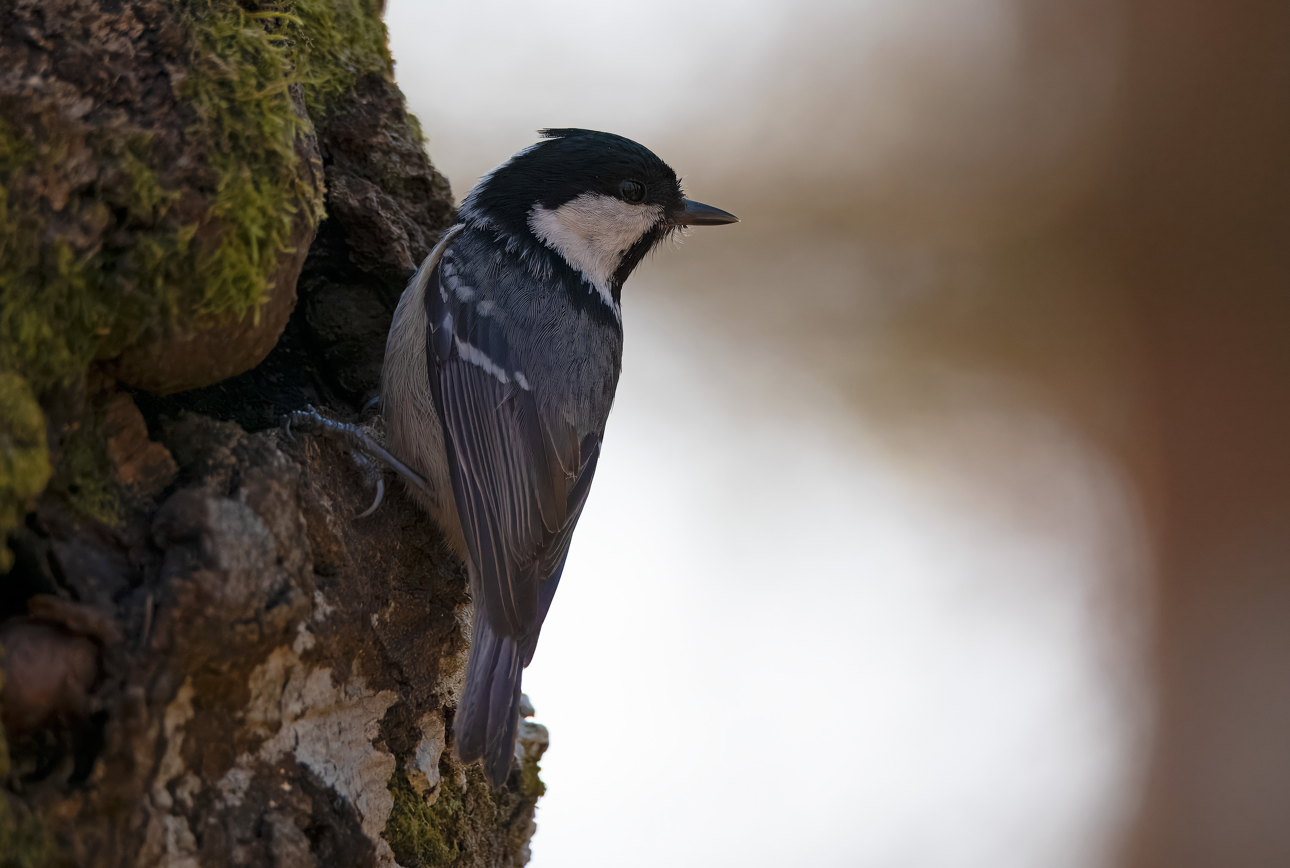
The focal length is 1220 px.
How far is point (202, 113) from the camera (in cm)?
13.9
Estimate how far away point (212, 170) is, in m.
0.14
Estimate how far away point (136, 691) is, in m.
0.12
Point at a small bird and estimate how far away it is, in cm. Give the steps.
Pixel: (520, 382)
Opposite edges: (458, 753), (566, 129)
Size in pixels = √((566 − 458)² + (753 − 129)²) = 633 px
Actual size ≈ 9.5 cm
Depth = focal length × actual size ÷ size in pixels = 1220 × 9.5 ÷ 633 = 18.3 cm
